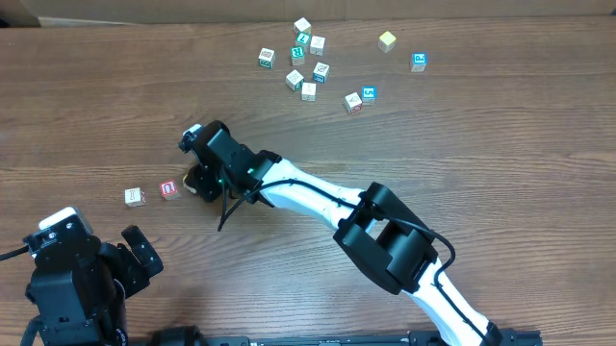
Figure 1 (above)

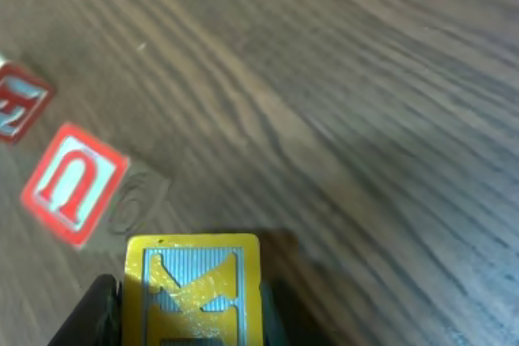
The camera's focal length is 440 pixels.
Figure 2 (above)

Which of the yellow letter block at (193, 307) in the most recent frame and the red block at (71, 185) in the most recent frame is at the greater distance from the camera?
Probably the red block.

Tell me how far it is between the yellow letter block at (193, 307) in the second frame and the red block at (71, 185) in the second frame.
About 6.0 centimeters.

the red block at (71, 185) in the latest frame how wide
That'd be about 3.9 centimeters.

